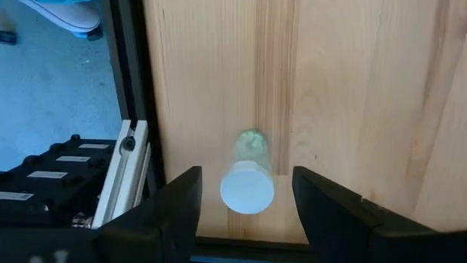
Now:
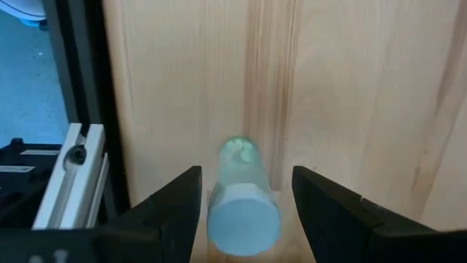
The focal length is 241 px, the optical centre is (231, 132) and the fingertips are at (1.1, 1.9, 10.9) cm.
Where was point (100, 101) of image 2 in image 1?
[145, 101]
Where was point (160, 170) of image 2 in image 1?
[189, 157]
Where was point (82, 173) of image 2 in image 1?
[132, 158]
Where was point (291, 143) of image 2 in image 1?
[295, 134]
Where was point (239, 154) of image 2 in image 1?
[250, 144]
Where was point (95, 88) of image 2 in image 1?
[141, 92]
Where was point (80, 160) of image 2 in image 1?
[131, 147]
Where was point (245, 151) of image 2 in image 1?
[256, 141]
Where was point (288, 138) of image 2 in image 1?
[292, 131]
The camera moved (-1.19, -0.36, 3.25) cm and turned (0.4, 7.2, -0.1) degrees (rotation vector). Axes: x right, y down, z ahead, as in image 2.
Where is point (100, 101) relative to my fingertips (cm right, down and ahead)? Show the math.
Match in image 1: (145, 101)
Lens distortion: small
With the camera's turn undone = (145, 101) rotated by (-0.4, -7.2, 0.1) degrees = (109, 101)
Shift in x = 109 − 100 = 9 px, too small to triangulate
Depth by eye ≈ 13.1 cm
Right of the camera = (x − centre x) × depth / focal length = (100 − 231) × 13.1 / 241 = -7.1 cm
Down from the camera = (y − centre y) × depth / focal length = (101 − 132) × 13.1 / 241 = -1.7 cm
From the fingertips = (right, down, depth) − fingertips = (-7.1, -1.7, 13.1) − (1.1, 1.9, 10.9) = (-8.2, -3.6, 2.2) cm
Between the fingers? no
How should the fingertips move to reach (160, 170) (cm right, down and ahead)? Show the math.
Match in image 1: (189, 157)
Lens distortion: small
With the camera's turn undone = (189, 157) rotated by (-0.4, -7.2, 0.1) degrees = (157, 159)
Shift in y = 159 − 170 = -11 px
Pixels from centre = 159 − 132 = 27 px
Depth = (focal length × move down − pixels from centre × move ahead) / shift = (241 × (-0.36) − 27 × 3.25) / (-11) = (-86.76 − 87.75) / (-11) = -174.51 / (-11) = 15.9 cm
Right of the camera = (x − centre x) × depth / focal length = (160 − 231) × 15.9 / 241 = -4.7 cm
Down from the camera = (y − centre y) × depth / focal length = (170 − 132) × 15.9 / 241 = 2.5 cm
From the fingertips = (right, down, depth) − fingertips = (-4.7, 2.5, 15.9) − (1.1, 1.9, 10.9) = (-5.8, 0.6, 5.0) cm
Between the fingers? no
